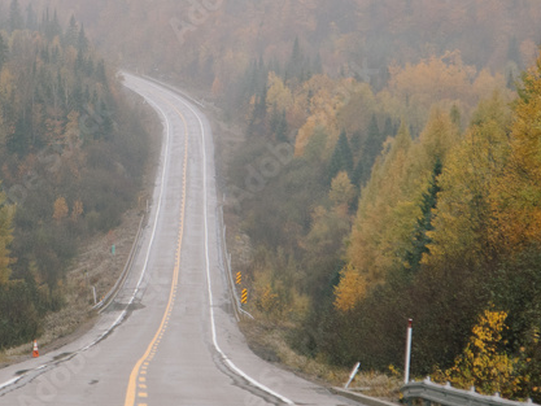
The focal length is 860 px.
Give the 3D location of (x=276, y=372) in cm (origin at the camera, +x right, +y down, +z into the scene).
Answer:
(16, 596, 3065)

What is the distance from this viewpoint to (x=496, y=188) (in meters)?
35.3

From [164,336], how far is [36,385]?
28.7 metres

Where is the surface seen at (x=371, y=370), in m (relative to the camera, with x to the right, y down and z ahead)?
(3.02, 5.11, 27.08)

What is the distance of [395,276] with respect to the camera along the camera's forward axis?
1864 inches

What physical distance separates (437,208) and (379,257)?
14126 millimetres

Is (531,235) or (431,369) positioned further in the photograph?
(531,235)

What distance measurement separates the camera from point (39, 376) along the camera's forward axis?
23.2 meters

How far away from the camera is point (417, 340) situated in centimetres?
2345

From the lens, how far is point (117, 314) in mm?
60487

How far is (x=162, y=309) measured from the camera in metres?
63.1

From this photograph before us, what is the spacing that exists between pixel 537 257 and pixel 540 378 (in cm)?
576

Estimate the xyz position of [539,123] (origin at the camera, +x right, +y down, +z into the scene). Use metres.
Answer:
(8.64, -2.60, 29.31)

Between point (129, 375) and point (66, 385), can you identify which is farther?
point (129, 375)

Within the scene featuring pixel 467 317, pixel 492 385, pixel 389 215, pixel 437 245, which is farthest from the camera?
pixel 389 215

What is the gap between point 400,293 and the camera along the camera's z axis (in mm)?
30004

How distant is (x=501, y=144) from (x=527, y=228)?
1039 cm

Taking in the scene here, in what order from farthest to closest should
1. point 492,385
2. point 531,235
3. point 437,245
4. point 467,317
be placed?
point 437,245 → point 531,235 → point 467,317 → point 492,385

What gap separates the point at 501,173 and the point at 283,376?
1456 cm

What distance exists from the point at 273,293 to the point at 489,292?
47.0 m

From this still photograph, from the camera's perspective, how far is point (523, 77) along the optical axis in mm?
37749

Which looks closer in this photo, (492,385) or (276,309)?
(492,385)

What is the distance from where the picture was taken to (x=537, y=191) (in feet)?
94.8
